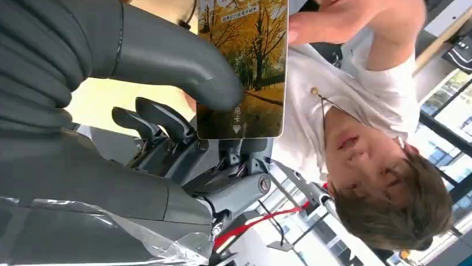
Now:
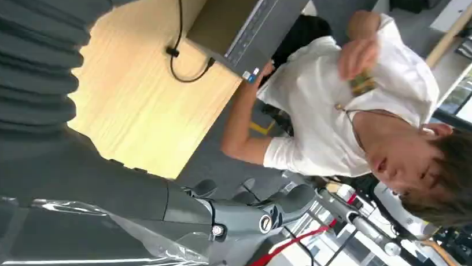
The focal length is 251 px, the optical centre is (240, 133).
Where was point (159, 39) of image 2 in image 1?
[173, 13]
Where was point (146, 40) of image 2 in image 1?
[162, 12]
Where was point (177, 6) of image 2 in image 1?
out of view
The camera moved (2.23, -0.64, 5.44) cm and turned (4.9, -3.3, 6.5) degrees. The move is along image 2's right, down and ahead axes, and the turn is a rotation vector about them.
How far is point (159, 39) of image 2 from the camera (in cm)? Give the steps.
In image 1: (173, 13)
Lens distortion: small
With the camera's turn undone = (173, 13) rotated by (-4.9, 3.3, -6.5) degrees = (179, 47)
Disparity in x = 179 - 159 = 20 px
Pixels from centre = 179 - 240 = -61 px
Depth = (focal length · move right - pixels from centre · move ahead) / disparity = (251 · 2.23 - (-61) · 5.44) / 20 = (559.73 - (-331.84)) / 20 = 891.57 / 20 = 44.6 cm
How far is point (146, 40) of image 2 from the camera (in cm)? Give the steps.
In image 1: (162, 12)
Lens distortion: small
With the camera's turn undone = (162, 12) rotated by (-4.9, 3.3, -6.5) degrees = (169, 47)
Disparity in x = 169 - 146 = 23 px
Pixels from centre = 169 - 240 = -71 px
Depth = (focal length · move right - pixels from centre · move ahead) / disparity = (251 · 2.23 - (-71) · 5.44) / 23 = (559.73 - (-386.24)) / 23 = 945.97 / 23 = 41.1 cm
